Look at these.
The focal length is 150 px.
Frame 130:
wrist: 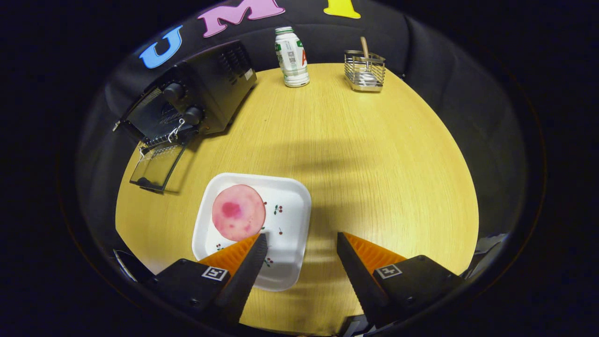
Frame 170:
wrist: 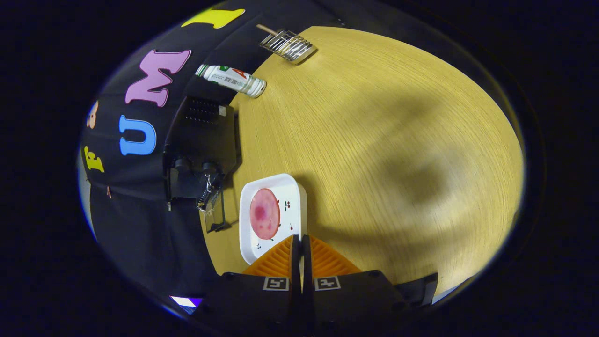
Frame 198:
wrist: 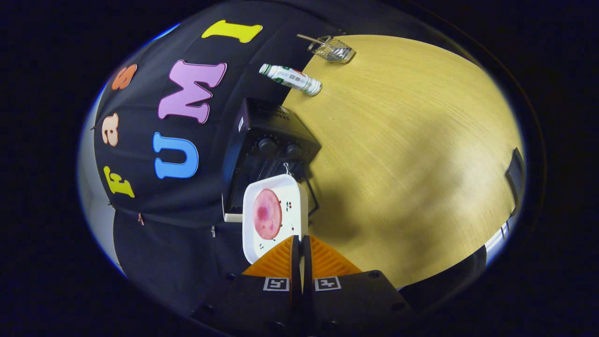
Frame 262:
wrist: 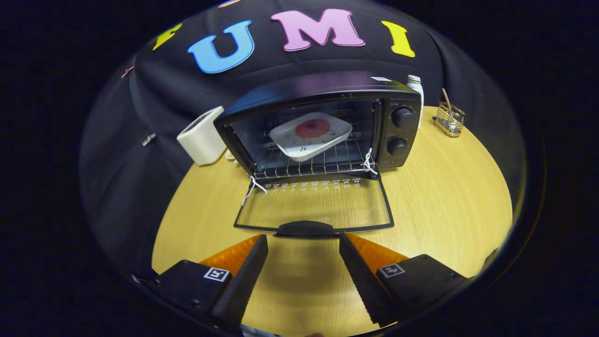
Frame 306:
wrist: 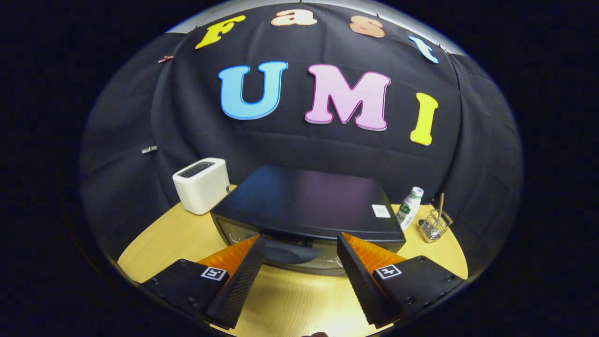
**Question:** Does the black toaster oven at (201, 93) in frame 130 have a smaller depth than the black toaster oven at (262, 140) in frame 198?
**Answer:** yes

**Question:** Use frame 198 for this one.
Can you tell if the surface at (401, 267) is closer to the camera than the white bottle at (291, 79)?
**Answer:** yes

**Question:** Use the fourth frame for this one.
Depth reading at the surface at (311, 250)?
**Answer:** 21.3 cm

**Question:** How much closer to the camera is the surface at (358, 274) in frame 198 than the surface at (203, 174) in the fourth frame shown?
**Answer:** 37.1 cm

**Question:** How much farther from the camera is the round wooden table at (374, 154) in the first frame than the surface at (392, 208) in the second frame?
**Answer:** 6.7 cm

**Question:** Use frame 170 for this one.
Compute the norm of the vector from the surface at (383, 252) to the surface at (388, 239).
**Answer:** 1.9 cm

